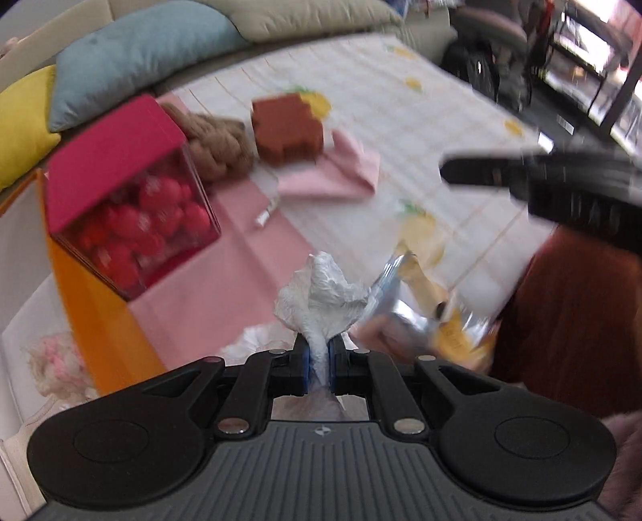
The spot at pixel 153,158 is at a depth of 6.3 inches.
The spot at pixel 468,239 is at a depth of 10.7 inches.
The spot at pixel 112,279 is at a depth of 7.9 inches.
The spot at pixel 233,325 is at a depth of 9.0 inches.
